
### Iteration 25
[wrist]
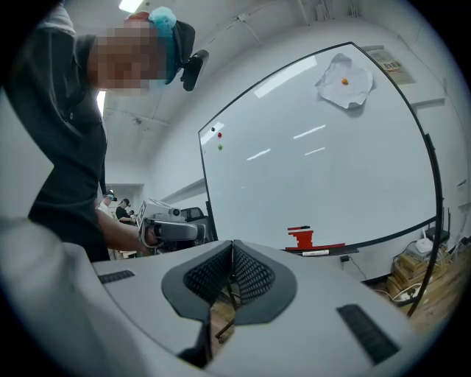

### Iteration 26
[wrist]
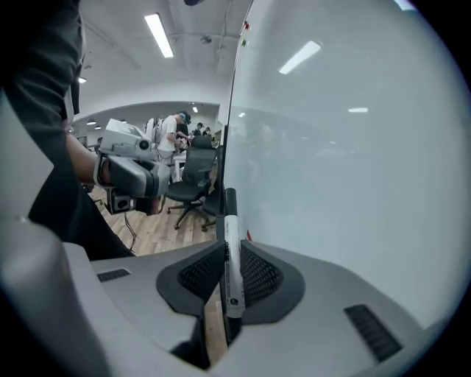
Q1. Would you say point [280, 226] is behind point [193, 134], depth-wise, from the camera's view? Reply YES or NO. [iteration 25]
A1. NO

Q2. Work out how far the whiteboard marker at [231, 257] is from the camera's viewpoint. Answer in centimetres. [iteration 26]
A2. 10.2 centimeters or so.


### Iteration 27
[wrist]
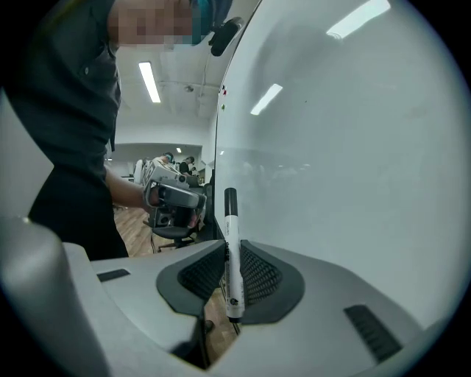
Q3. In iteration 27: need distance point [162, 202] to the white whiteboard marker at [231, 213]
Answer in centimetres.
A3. 18.1 centimeters


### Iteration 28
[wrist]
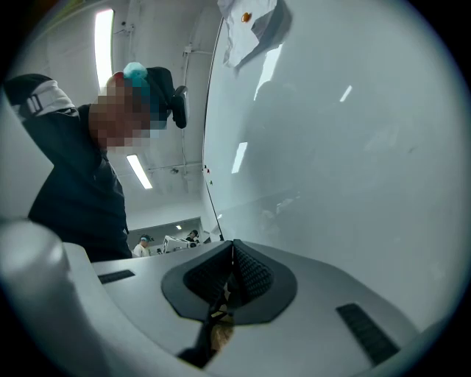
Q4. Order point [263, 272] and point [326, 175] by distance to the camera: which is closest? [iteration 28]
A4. Point [263, 272] is the nearer one.

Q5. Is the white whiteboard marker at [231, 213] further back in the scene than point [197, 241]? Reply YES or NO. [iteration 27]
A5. NO

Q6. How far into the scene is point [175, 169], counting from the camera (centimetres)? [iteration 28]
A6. Approximately 269.7 centimeters.

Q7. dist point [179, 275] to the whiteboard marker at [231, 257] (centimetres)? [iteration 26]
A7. That's roughly 6.2 centimeters.

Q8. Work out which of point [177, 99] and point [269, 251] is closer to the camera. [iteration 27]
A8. Closer: point [269, 251]

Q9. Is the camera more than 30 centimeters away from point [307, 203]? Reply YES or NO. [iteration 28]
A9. NO

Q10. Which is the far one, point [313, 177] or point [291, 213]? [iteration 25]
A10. I think point [291, 213].

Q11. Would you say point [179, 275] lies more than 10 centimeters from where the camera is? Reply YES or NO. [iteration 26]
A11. NO

